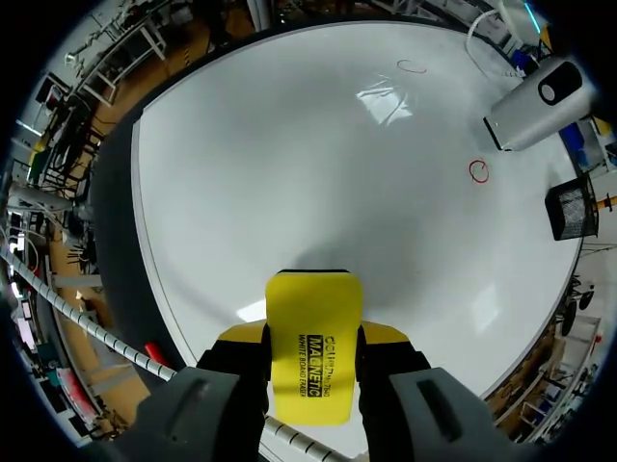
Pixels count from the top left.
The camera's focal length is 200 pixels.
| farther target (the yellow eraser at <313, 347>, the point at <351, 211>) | point at <351, 211> |
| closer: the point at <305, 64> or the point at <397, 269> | point at <397, 269> |
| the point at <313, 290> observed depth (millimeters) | 93 |
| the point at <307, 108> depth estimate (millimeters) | 169 |
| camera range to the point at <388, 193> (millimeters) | 155 |
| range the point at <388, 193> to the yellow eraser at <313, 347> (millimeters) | 127 |
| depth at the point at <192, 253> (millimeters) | 157 |
